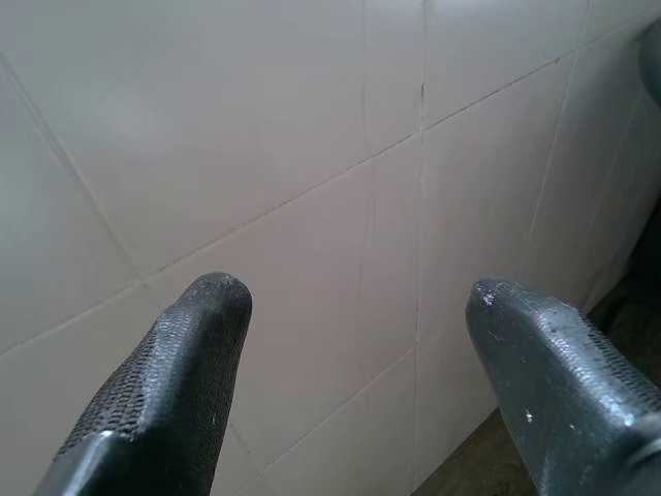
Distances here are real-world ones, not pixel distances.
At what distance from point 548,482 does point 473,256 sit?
379 millimetres

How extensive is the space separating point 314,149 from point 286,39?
6.1 centimetres

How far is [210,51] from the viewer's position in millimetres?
179

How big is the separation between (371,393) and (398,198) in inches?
8.74

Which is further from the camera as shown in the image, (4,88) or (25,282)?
(25,282)

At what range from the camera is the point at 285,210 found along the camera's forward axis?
24.9cm

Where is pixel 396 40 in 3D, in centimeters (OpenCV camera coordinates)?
(3.6, -11.8, 23.7)

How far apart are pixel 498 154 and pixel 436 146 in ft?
0.29

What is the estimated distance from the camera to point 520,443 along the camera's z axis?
76mm

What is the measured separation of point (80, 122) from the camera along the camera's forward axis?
0.16 meters

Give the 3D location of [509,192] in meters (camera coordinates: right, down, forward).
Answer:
(0.174, -0.053, 0.410)

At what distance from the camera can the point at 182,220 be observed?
0.692 ft

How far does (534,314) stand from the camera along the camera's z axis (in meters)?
0.07

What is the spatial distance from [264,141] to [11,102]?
105 millimetres

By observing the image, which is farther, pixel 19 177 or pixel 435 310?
pixel 435 310

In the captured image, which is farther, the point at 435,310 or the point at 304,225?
the point at 435,310

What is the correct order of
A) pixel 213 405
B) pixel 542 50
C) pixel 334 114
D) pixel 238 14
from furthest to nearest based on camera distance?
pixel 542 50
pixel 334 114
pixel 238 14
pixel 213 405

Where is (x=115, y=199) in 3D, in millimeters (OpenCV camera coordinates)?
(-97, -21, 186)

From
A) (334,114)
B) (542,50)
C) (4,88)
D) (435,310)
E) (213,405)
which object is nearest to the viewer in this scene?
(213,405)

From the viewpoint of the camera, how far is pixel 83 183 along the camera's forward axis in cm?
17.5

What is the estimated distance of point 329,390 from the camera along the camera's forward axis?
1.237 ft

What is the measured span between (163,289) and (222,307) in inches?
6.24

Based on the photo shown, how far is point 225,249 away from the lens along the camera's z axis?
0.24 metres
